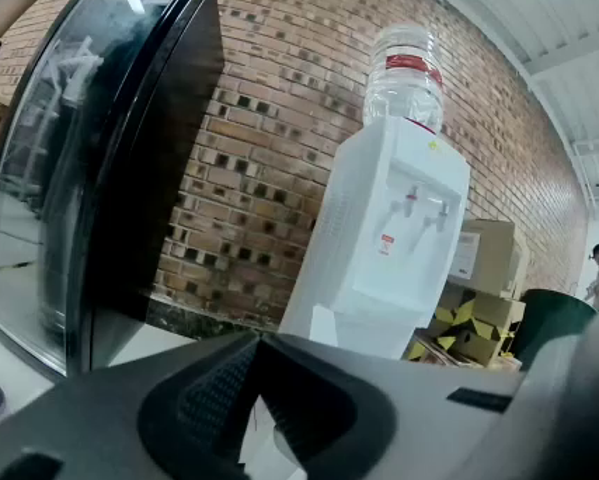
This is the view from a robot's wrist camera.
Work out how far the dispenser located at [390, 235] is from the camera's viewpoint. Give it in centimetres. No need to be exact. 53 centimetres
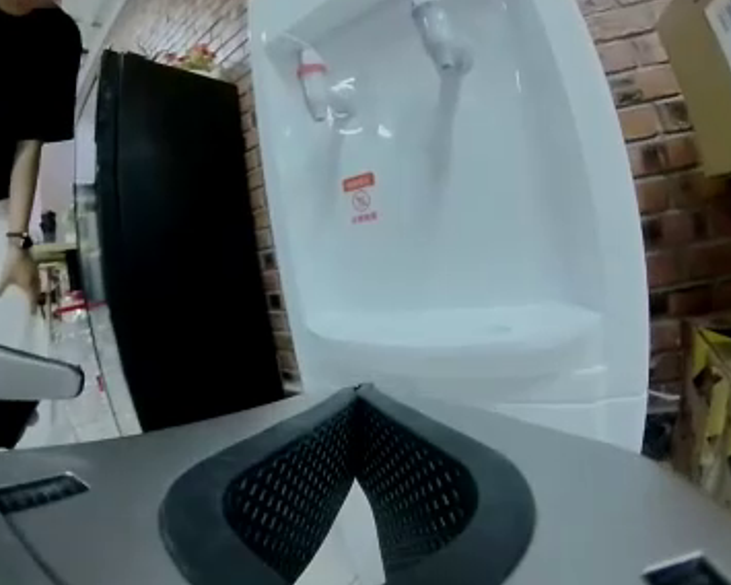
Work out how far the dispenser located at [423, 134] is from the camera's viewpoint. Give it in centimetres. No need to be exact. 24 centimetres
